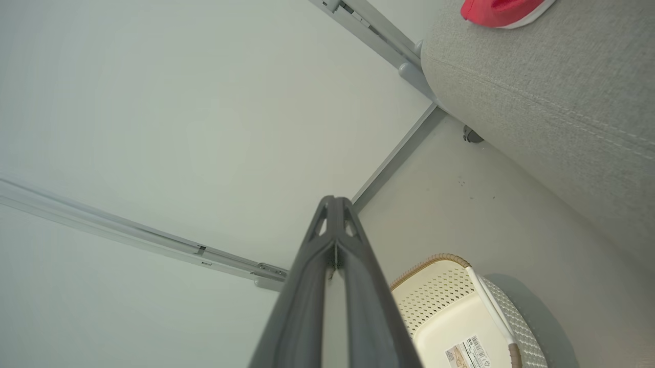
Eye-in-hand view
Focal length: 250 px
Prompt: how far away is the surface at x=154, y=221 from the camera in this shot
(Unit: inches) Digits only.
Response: 37.9

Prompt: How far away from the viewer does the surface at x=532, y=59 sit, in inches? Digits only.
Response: 8.8

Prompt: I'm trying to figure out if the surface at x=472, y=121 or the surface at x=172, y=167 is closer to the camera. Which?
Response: surface at x=472, y=121

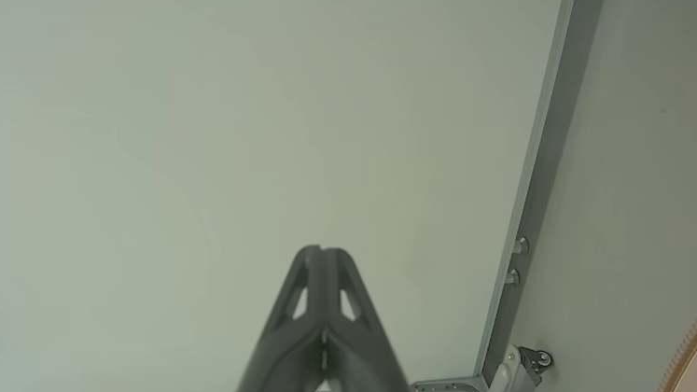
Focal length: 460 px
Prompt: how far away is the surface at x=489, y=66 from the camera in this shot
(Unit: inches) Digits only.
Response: 30.2

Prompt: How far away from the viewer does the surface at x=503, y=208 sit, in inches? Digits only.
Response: 35.8

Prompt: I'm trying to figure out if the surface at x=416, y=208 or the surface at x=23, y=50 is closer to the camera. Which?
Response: surface at x=23, y=50

